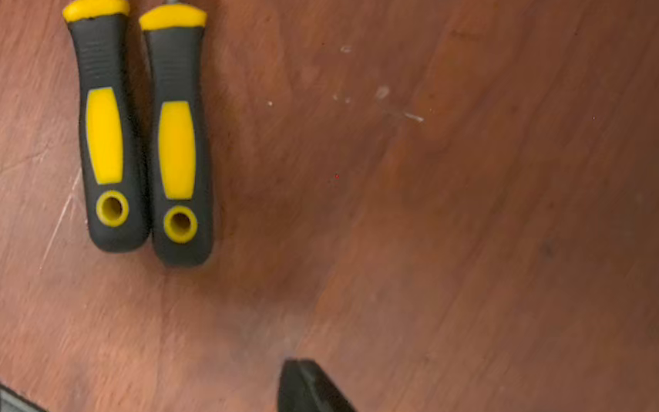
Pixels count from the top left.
Compute the depth of point (339, 93) in camera coordinates. A rough figure will do.
=> Estimated at 140 millimetres.
Along the optical axis, what's the offset from point (21, 247) to point (621, 361)? A rough figure will do.
=> Approximately 32 millimetres.
Compute the depth of point (246, 204) in camera coordinates. A rough figure will do.
=> It's about 143 millimetres away.
